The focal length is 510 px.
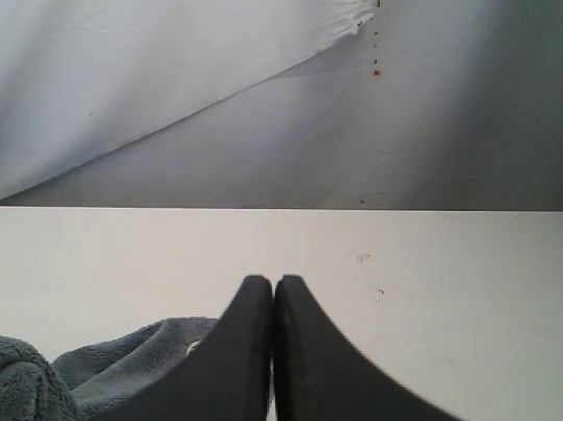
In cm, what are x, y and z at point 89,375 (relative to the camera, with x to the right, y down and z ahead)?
(-13.4, 11.5, 36.3)

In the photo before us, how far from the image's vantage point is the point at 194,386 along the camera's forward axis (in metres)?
0.070

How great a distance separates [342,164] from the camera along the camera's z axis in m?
0.967

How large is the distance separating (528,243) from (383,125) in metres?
0.375

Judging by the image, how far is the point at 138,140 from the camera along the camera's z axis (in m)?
0.971

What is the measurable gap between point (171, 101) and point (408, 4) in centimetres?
43.3

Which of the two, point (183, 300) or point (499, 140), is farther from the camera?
point (499, 140)

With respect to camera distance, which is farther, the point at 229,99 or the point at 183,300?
the point at 229,99

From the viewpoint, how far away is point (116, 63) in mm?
888

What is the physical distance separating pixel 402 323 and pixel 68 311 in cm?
31.9

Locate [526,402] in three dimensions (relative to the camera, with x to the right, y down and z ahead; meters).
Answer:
(0.180, 0.141, 0.393)

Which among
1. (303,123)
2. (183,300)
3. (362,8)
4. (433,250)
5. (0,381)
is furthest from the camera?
(303,123)

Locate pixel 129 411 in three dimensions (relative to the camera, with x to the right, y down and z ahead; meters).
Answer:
(-0.018, 0.024, 0.062)

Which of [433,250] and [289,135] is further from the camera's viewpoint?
[289,135]

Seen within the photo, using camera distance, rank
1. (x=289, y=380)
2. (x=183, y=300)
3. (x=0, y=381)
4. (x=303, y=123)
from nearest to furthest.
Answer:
(x=289, y=380), (x=0, y=381), (x=183, y=300), (x=303, y=123)

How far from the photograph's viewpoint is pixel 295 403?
2.73 inches

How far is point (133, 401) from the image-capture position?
66 mm

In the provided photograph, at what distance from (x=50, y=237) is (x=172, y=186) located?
1.252 ft

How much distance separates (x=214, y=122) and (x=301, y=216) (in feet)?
1.095

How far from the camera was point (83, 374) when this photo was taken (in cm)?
36.3

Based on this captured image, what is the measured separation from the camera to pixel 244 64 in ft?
2.867

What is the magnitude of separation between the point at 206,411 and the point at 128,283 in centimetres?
51.5

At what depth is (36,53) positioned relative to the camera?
88.9 centimetres
